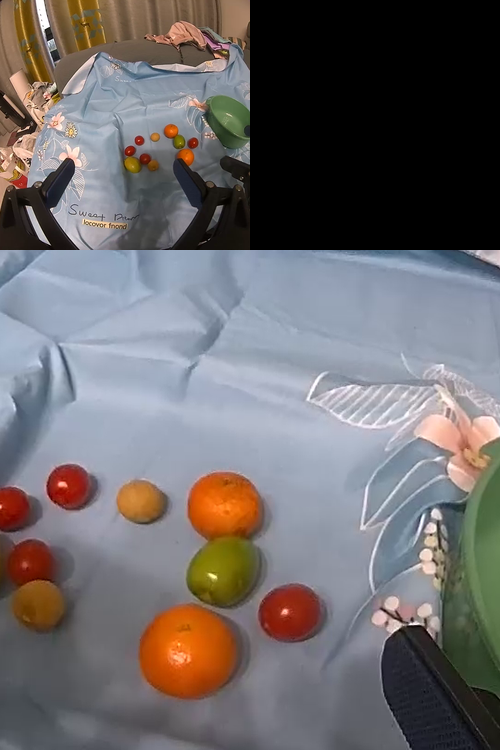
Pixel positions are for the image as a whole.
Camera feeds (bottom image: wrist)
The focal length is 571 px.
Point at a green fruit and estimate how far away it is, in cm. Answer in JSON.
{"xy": [224, 570], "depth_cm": 29.0}
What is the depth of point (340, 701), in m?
0.248
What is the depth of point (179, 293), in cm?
45.7
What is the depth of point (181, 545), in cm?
33.2
